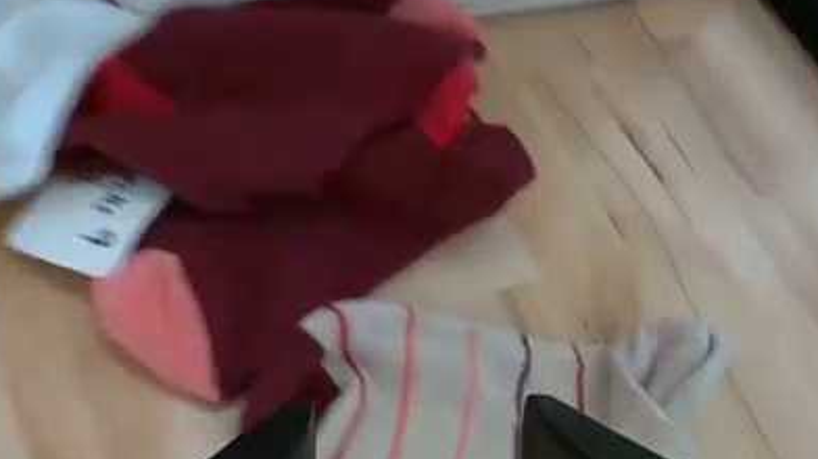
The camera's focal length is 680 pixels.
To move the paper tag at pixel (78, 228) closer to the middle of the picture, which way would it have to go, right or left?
Right.
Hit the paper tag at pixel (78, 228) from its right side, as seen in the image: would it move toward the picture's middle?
No.
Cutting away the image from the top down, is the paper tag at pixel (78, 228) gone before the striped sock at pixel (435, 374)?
Yes.
